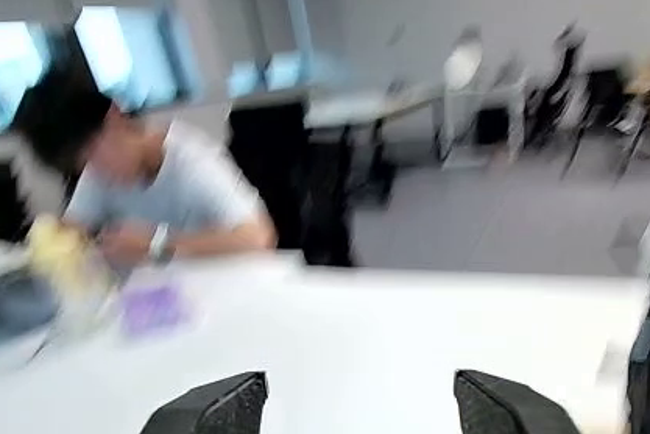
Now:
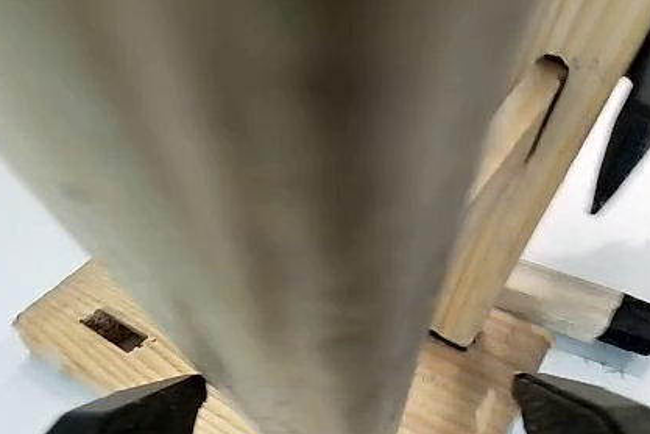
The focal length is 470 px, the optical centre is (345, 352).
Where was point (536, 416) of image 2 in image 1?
on the gripper
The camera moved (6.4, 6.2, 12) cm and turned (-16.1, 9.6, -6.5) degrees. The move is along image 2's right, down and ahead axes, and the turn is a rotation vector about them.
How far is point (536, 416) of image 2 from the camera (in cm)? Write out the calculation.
Same point in image 1: it moves with the camera, so can't triangulate
Depth ≈ 8.9 cm
